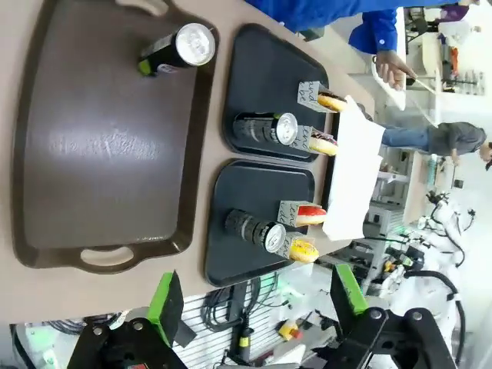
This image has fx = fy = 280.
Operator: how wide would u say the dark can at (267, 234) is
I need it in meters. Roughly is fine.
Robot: approx. 0.04 meters
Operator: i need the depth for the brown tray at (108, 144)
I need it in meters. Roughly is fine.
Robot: approx. 0.35 meters
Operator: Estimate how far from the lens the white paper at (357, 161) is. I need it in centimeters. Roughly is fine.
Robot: approx. 82 centimeters
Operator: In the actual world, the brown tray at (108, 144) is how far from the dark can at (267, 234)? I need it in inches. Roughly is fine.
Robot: approx. 11 inches
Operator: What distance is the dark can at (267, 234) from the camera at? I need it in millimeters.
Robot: approx. 456 millimeters
